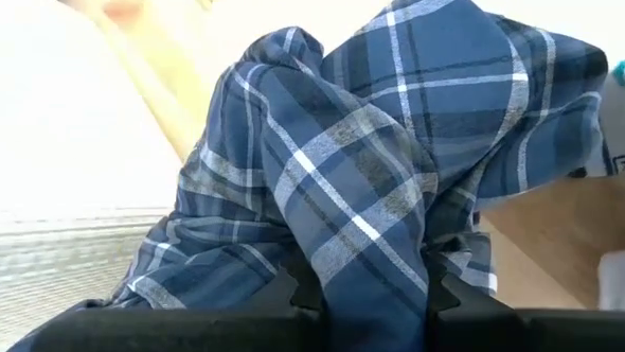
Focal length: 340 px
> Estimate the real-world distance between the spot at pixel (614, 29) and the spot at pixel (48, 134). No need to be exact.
27 cm
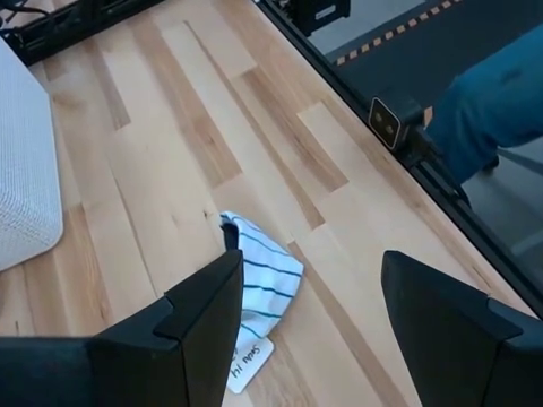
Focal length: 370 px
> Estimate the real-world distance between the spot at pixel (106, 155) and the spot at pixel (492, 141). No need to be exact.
74 cm
